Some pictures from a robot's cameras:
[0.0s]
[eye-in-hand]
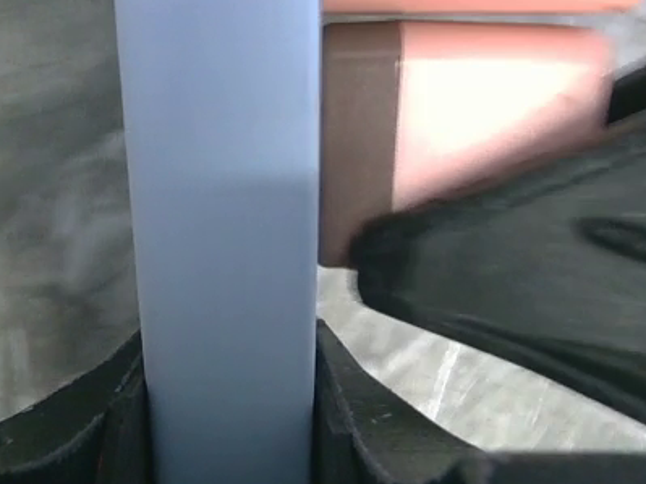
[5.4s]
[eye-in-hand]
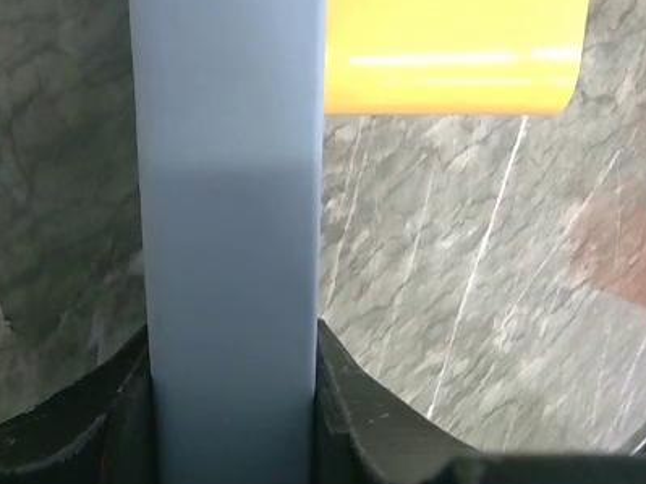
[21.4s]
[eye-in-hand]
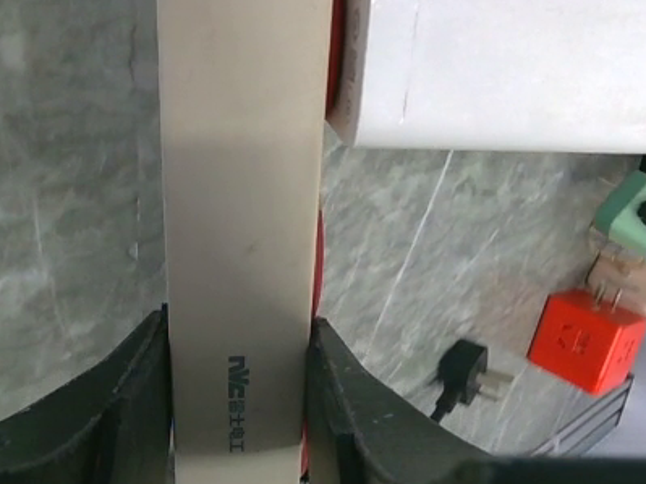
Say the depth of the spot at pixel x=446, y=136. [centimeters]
about 11.4 cm
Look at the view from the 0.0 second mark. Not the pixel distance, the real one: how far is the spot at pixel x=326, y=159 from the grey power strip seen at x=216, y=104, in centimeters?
about 2.3 cm
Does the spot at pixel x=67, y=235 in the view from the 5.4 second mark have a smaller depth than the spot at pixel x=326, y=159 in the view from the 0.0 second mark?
no
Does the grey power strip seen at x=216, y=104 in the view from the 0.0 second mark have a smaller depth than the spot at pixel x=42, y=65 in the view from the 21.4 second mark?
yes
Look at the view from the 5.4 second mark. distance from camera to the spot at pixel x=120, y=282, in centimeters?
about 13.7 cm
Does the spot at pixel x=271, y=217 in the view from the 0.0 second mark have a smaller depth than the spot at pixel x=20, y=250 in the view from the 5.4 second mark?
yes
